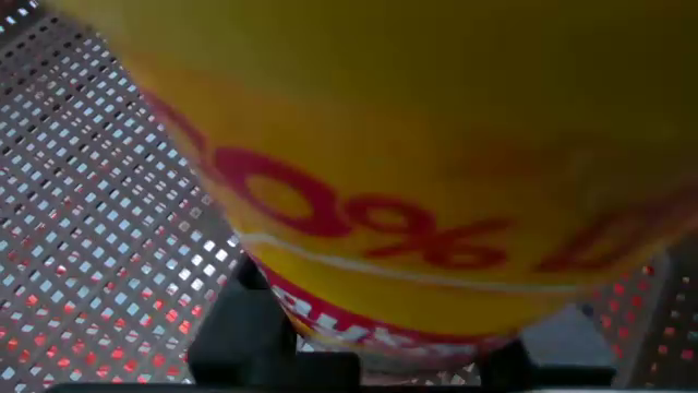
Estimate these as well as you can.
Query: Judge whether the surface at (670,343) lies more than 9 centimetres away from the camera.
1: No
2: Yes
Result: 2
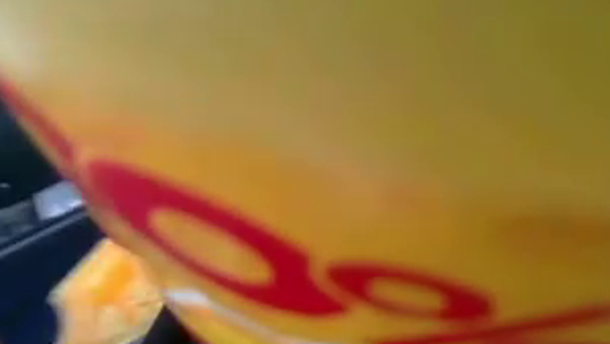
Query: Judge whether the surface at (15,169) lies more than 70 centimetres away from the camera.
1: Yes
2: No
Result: 2
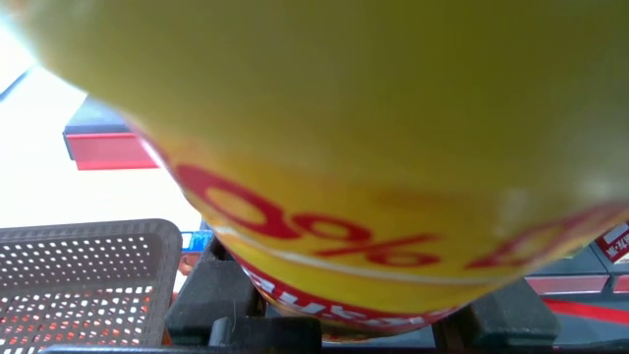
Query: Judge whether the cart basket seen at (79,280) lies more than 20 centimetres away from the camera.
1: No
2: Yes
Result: 2
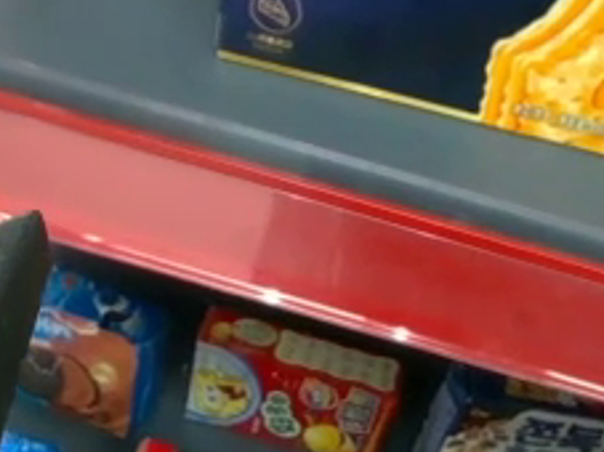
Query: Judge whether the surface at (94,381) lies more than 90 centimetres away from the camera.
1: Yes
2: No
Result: 2
